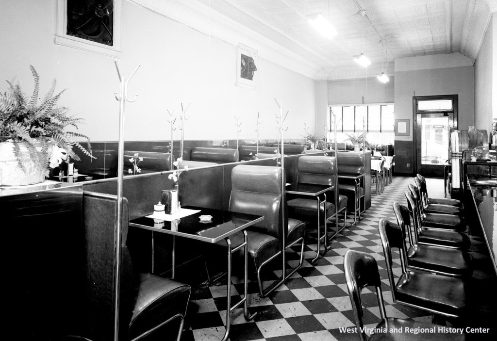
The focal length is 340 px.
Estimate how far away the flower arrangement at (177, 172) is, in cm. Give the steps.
Edges: (183, 160), (169, 179)
Real size: about 20.1 cm
Size in the image = sqrt((183 - 169)^2 + (179 - 160)^2) = 24 px
Depth = focal length * real size / size in the image = 340 * 20.1 / 24 = 284.8 cm
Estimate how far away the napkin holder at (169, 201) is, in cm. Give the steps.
Edges: (170, 189), (170, 214)
Real size: about 19.6 cm
Size in the image = 214 - 189 = 25 px
Depth = focal length * real size / size in the image = 340 * 19.6 / 25 = 266.6 cm
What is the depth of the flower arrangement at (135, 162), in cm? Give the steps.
Edges: (137, 152), (133, 174)
Real size: about 31.2 cm
Size in the image = sqrt((137 - 133)^2 + (174 - 152)^2) = 22 px
Depth = focal length * real size / size in the image = 340 * 31.2 / 22 = 482.2 cm
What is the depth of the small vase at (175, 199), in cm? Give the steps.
Edges: (175, 184), (175, 214)
Real size: about 23.2 cm
Size in the image = 214 - 184 = 30 px
Depth = focal length * real size / size in the image = 340 * 23.2 / 30 = 262.9 cm
